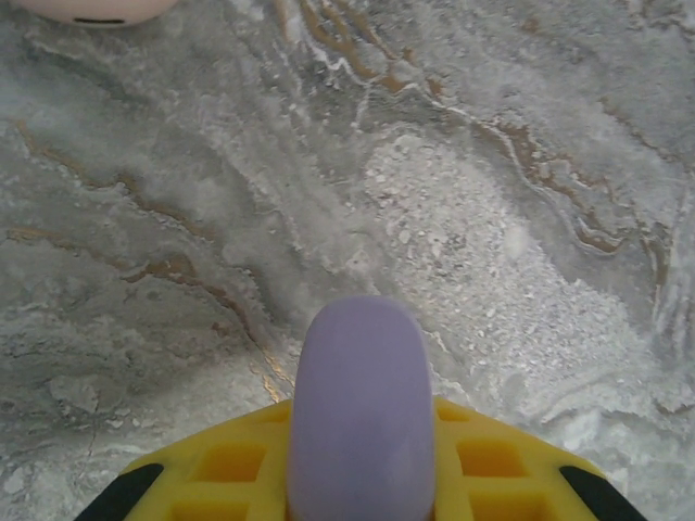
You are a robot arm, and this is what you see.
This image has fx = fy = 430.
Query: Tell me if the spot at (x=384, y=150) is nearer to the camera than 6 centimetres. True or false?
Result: false
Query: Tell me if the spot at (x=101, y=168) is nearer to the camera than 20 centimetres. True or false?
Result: true
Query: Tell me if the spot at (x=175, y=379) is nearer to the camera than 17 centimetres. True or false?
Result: true
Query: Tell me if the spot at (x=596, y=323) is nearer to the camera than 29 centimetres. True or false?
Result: true
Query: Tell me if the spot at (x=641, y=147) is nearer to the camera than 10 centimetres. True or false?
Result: false
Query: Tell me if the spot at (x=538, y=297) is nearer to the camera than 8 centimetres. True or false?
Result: false
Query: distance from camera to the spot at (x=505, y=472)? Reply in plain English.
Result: About 7 centimetres.
